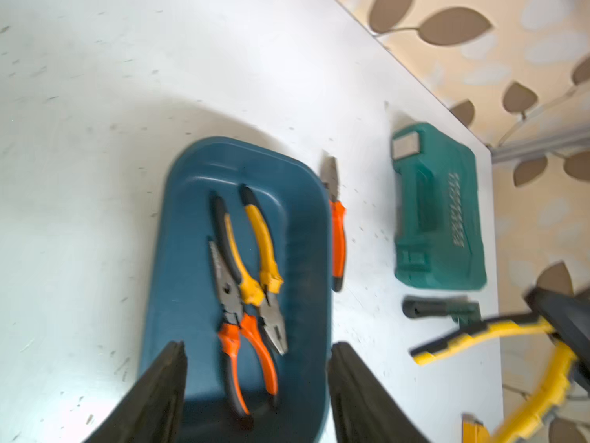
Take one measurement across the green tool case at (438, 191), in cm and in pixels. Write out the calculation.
True size: about 23.4 cm
Opposite edges: (437, 129), (441, 289)
Size in pixels = sqrt((441 - 437)^2 + (289 - 129)^2) = 160 px
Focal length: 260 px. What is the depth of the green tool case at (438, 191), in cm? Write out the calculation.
Distance from the camera = focal length * true size / size in pixels = 260 * 23.4 / 160 = 38.0 cm
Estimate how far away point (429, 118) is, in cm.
53.6
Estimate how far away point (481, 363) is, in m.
0.515
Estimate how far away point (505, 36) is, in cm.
45.8
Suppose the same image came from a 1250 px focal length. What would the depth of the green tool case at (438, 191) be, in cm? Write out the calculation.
Distance from the camera = focal length * true size / size in pixels = 1250 * 23.4 / 160 = 182.8 cm
